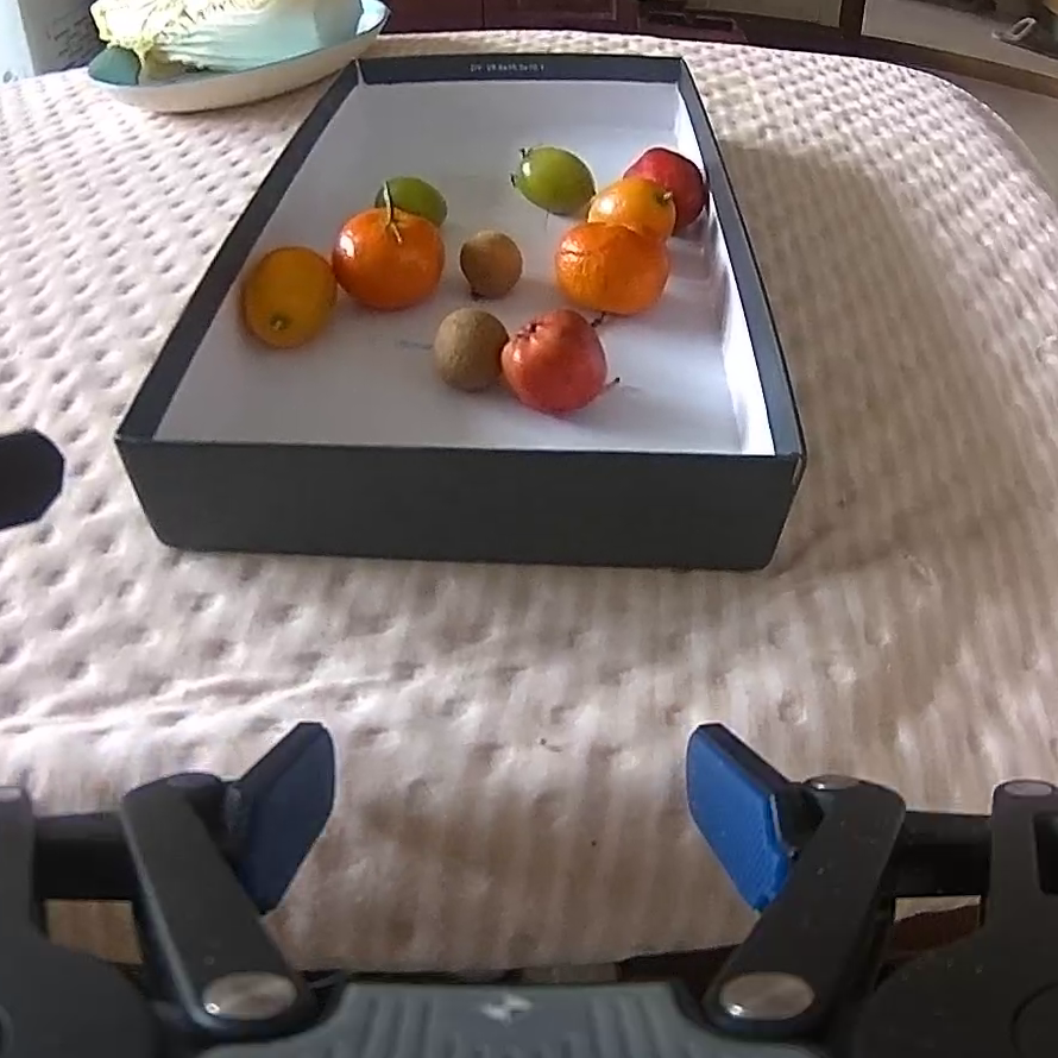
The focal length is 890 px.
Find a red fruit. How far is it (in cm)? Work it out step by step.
Location: (553, 356)
Edge pixels: (510, 390), (600, 339)
Span in the image = sqrt((600 - 510)^2 + (390 - 339)^2) = 103 px
Actual span: about 3.1 cm
Depth = focal length * actual span / span in the image = 890 * 3.1 / 103 = 26.8 cm
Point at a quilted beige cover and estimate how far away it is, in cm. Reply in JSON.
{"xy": [1041, 565], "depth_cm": 22.2}
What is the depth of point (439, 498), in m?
0.215
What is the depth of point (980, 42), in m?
2.207
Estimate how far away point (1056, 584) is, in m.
0.216
